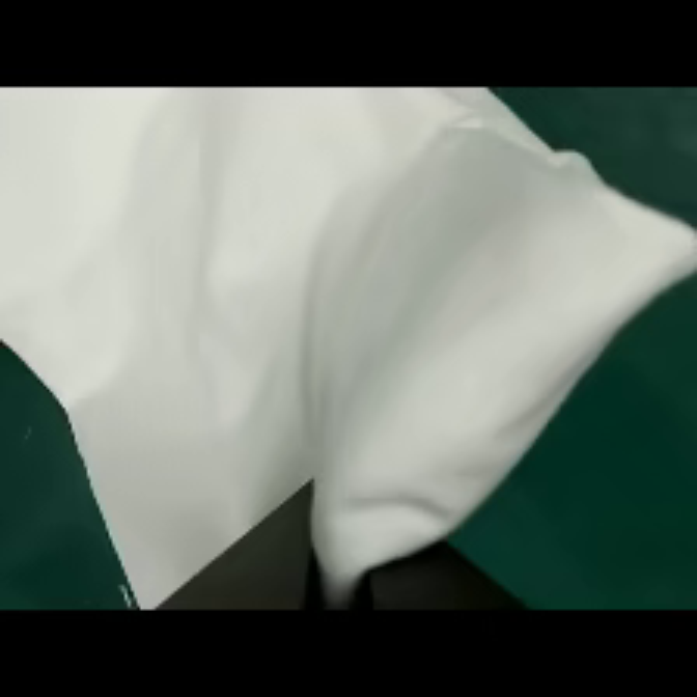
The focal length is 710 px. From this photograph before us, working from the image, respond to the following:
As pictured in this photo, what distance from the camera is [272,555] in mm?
123

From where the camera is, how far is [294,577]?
0.388ft

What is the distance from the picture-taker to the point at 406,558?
121 mm

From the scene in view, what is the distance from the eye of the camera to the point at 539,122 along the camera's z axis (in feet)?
0.925

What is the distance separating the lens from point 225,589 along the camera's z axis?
110 millimetres

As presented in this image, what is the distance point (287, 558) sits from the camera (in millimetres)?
123

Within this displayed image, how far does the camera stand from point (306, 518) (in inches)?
5.56
